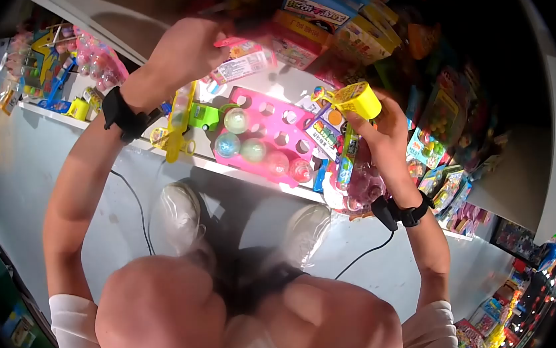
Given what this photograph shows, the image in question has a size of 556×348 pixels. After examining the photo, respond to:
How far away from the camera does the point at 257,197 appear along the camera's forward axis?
55.6cm

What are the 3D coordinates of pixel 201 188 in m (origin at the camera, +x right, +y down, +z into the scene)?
(-0.198, 0.036, 0.504)

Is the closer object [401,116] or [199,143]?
[401,116]

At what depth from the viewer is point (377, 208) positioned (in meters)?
0.316

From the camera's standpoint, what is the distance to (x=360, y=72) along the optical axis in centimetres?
34.6

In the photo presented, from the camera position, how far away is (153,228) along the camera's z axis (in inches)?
19.46

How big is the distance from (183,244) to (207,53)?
1.360ft

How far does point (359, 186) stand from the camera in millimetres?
395

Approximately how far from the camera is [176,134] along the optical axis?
0.315m

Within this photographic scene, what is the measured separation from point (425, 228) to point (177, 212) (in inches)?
19.79

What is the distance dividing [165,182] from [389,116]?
51.2 centimetres

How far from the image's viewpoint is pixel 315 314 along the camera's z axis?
0.646ft

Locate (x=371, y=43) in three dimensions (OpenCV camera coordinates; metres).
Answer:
(0.165, -0.228, 0.277)

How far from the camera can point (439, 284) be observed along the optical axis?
231mm

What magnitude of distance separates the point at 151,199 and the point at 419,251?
0.627 meters

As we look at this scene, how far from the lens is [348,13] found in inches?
8.63

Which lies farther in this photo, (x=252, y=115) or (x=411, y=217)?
(x=252, y=115)

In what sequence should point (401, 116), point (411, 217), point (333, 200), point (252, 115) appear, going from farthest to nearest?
point (333, 200) → point (252, 115) → point (411, 217) → point (401, 116)

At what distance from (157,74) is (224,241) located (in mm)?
472

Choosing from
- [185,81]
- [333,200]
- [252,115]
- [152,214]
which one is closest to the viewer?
[185,81]

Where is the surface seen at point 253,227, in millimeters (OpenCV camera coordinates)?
(-67, 146, 552)

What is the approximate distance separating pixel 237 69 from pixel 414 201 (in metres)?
0.346

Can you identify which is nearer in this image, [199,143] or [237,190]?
[199,143]
